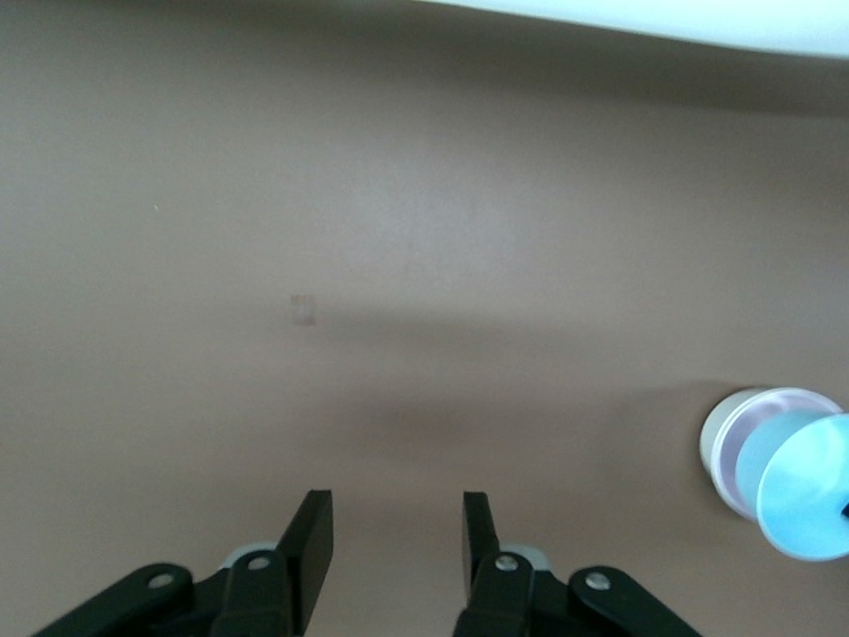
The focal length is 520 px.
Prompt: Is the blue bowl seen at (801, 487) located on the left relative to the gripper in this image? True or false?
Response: False.

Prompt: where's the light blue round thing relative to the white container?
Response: partly inside the white container

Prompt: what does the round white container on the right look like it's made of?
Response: It looks like plastic.

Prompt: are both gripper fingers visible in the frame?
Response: Yes, both fingers show at the bottom edge.

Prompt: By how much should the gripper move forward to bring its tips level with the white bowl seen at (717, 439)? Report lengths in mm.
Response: Around 278 millimetres forward.

